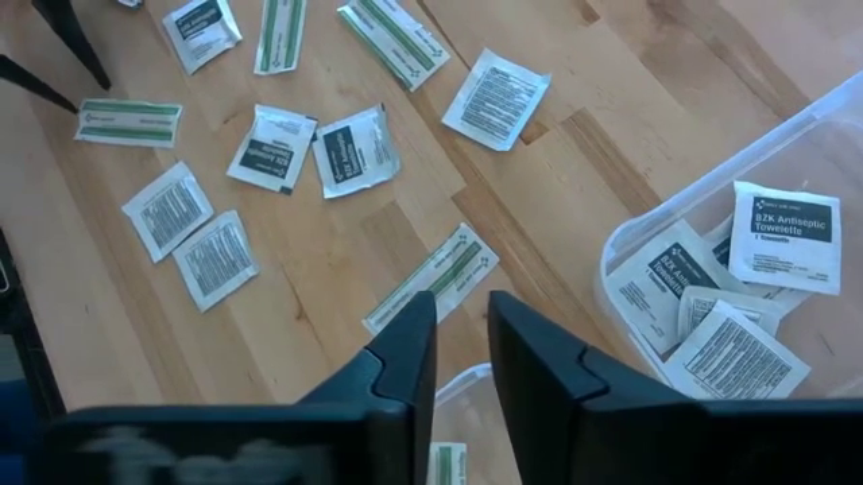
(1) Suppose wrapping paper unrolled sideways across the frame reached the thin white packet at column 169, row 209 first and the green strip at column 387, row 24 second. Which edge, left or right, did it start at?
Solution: left
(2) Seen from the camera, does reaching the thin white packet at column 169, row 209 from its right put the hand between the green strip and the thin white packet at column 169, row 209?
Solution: yes
